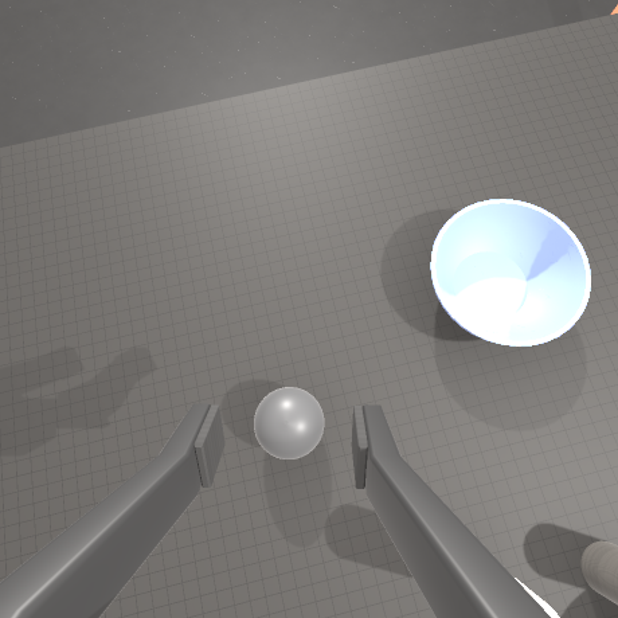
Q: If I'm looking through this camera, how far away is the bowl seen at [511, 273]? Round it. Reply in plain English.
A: Maybe 26 cm.
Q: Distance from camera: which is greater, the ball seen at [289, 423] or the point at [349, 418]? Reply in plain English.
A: I think the point at [349, 418].
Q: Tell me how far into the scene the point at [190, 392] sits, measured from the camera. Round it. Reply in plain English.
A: Approximately 25 cm.
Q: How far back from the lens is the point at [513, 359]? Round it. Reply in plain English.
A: Roughly 25 cm from the viewpoint.
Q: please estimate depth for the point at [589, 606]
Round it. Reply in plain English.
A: Close to 20 cm.
